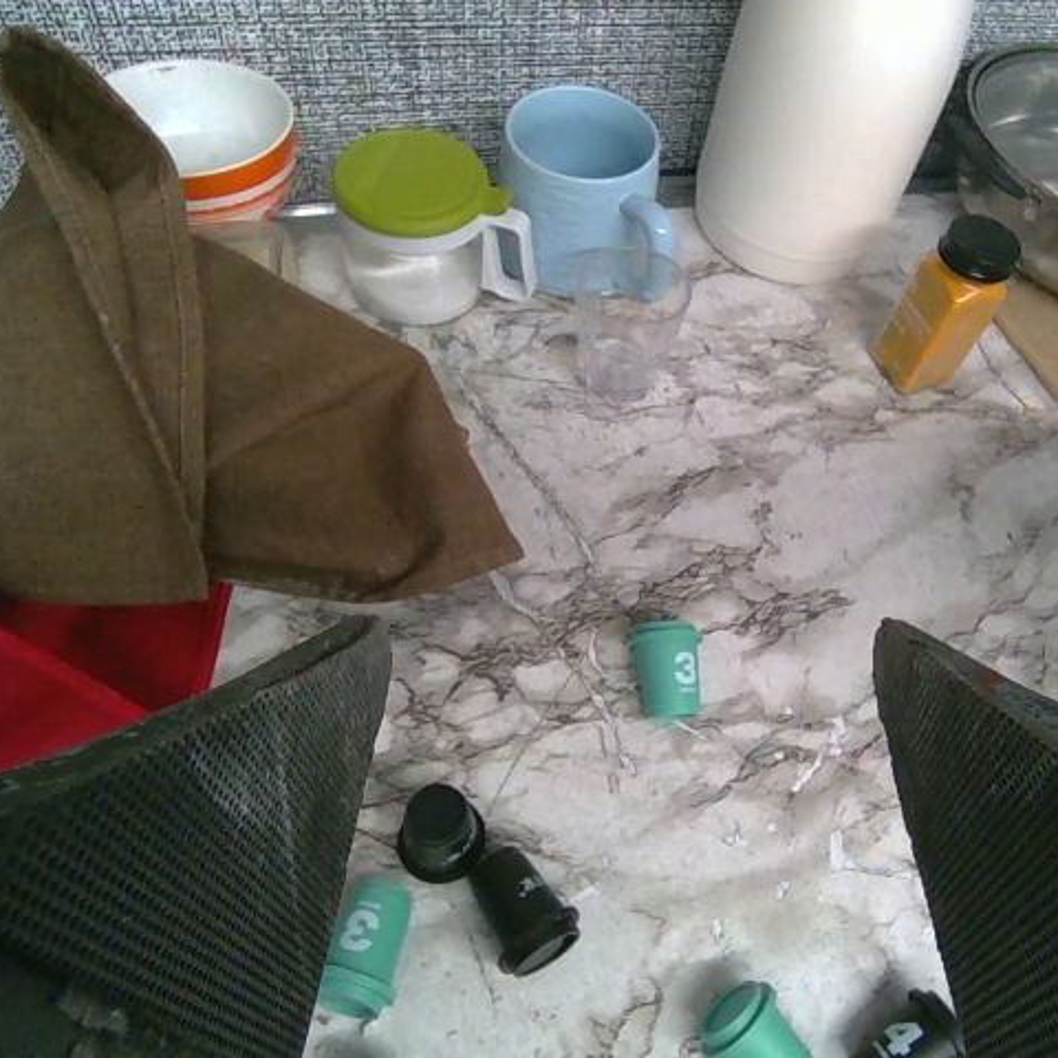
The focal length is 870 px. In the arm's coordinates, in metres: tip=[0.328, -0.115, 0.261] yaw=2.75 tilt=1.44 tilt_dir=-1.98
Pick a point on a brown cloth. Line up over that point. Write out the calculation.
Brown cloth: pixel (159, 424)
Spot straight below the gripper: (531, 882)
Gap right in the picture ≈ -0.178 m
Gap up in the picture ≈ 0.177 m
Picture right, in the arm's axes = (cos(yaw), sin(yaw)) = (cos(2.75), sin(2.75)) = (-0.924, 0.382)
Picture up, in the arm's axes = (-sin(yaw), cos(yaw)) = (-0.382, -0.924)
Move = gap right · picture right + gap up · picture up = -0.178 · (-0.924, 0.382) + 0.177 · (-0.382, -0.924) = (0.097, -0.232) m
Target = tip + move = (0.328, -0.115) + (0.097, -0.232) = (0.425, -0.347) m
Length of the move = √(0.097² + (-0.232)²) = 0.251 m
Lined up before the move (within 0.02 m)? 0.251 ≥ 0.02, so no
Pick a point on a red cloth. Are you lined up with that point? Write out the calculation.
Red cloth: pixel (31, 677)
Spot straight below the gripper: (531, 882)
Gap right in the picture ≈ -0.203 m
Gap up in the picture ≈ 0.068 m
Picture right, in the arm's axes = (cos(yaw), sin(yaw)) = (cos(2.75), sin(2.75)) = (-0.924, 0.382)
Picture up, in the arm's axes = (-sin(yaw), cos(yaw)) = (-0.382, -0.924)
Move = gap right · picture right + gap up · picture up = -0.203 · (-0.924, 0.382) + 0.068 · (-0.382, -0.924) = (0.162, -0.140) m
Target = tip + move = (0.328, -0.115) + (0.162, -0.140) = (0.490, -0.255) m
Length of the move = √(0.162² + (-0.140)²) = 0.214 m
Lined up (within 0.02 m)? 0.214 ≥ 0.02, so no
